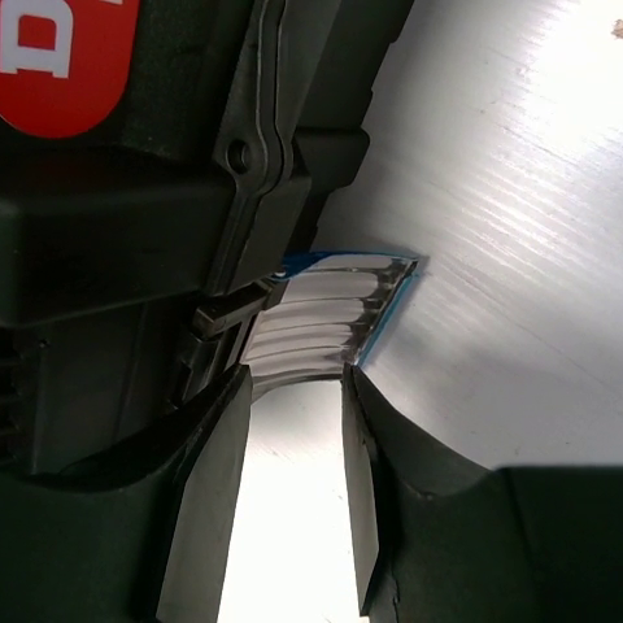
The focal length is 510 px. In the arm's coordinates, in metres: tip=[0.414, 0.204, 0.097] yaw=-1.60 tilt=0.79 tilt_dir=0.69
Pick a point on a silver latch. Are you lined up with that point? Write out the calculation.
Silver latch: at (323, 312)
Going straight down, the gripper lands at: (410, 307)
Gap right in the image ≈ -0.019 m
Gap up in the image ≈ 0.003 m
Image right, in the arm's axes = (cos(yaw), sin(yaw)) = (cos(-1.60), sin(-1.60)) = (-0.029, -1.000)
Image up, in the arm's axes = (-sin(yaw), cos(yaw)) = (1.000, -0.029)
Move = gap right × image right + gap up × image up = -0.019 × (-0.029, -1.000) + 0.003 × (1.000, -0.029) = (0.004, 0.019) m
Target = tip + move = (0.414, 0.204) + (0.004, 0.019) = (0.418, 0.223) m
Length of the move = √(0.004² + 0.019²) = 0.019 m
Lined up (within 0.02 m)? 0.019 < 0.02, so yes
